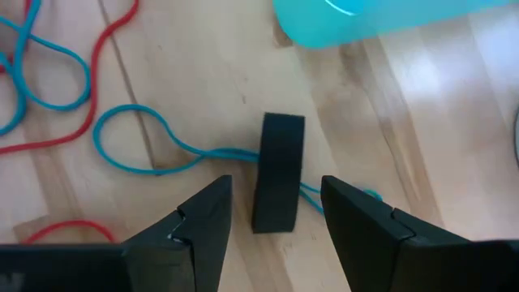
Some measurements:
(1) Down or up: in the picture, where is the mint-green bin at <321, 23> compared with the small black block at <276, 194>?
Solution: up
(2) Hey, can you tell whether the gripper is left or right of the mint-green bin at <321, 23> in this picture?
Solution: left
